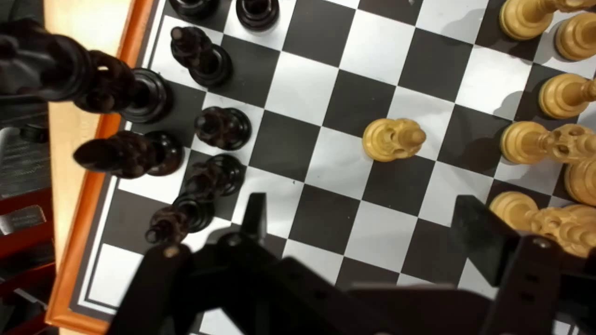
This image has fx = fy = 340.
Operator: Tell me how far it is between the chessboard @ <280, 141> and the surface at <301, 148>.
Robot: 15 mm
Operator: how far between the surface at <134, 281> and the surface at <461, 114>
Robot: 210 mm
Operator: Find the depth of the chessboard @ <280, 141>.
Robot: 227 mm
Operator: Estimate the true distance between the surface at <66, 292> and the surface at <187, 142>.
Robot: 136 mm
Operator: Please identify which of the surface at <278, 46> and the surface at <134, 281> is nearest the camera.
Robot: the surface at <134, 281>
